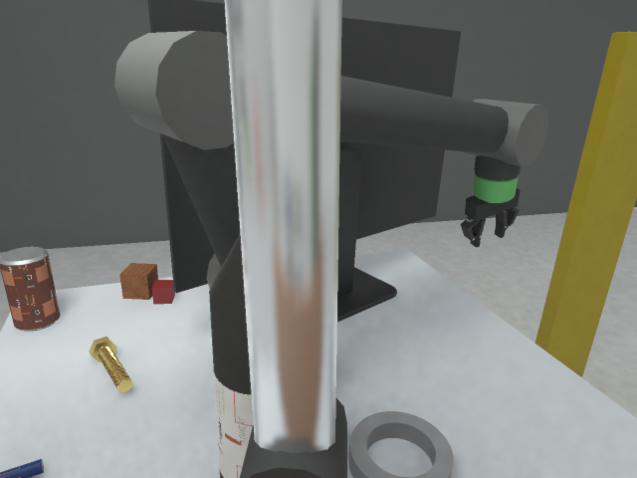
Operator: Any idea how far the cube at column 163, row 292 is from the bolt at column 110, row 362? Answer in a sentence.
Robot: The segment joining the cube at column 163, row 292 and the bolt at column 110, row 362 has a length of 20.5 centimeters.
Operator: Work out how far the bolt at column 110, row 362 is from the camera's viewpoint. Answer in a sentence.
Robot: The distance from the camera to the bolt at column 110, row 362 comes out to 62.2 centimeters.
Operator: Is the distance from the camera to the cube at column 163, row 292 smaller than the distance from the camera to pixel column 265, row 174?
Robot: no
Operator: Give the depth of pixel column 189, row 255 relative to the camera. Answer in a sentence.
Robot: The estimated depth of pixel column 189, row 255 from the camera is 64.8 centimeters.
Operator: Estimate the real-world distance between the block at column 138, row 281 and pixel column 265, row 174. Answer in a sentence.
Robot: From the block at column 138, row 281 to pixel column 265, row 174 it is 67.4 centimeters.
